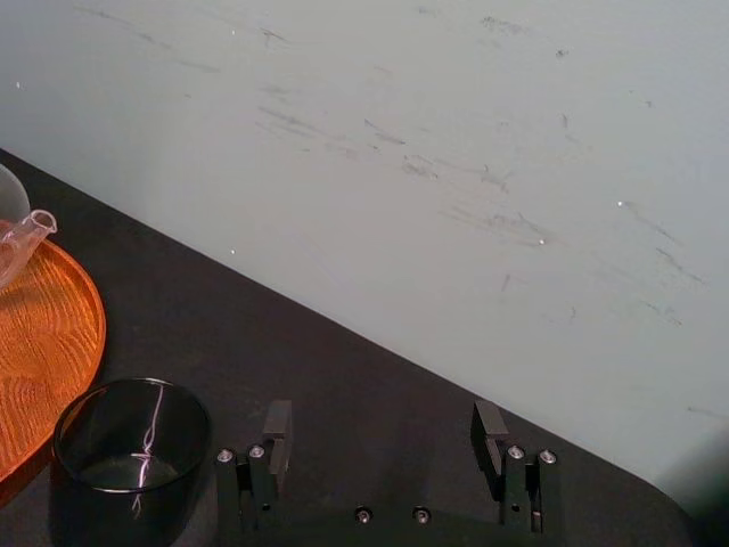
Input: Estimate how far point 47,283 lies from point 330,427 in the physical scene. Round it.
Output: 24 cm.
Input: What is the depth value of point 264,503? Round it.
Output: 14 cm.
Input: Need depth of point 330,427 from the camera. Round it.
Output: 32 cm.
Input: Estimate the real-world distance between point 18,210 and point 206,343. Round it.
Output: 15 cm.
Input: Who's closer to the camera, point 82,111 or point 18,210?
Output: Point 18,210.
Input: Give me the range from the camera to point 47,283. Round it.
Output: 34 cm.
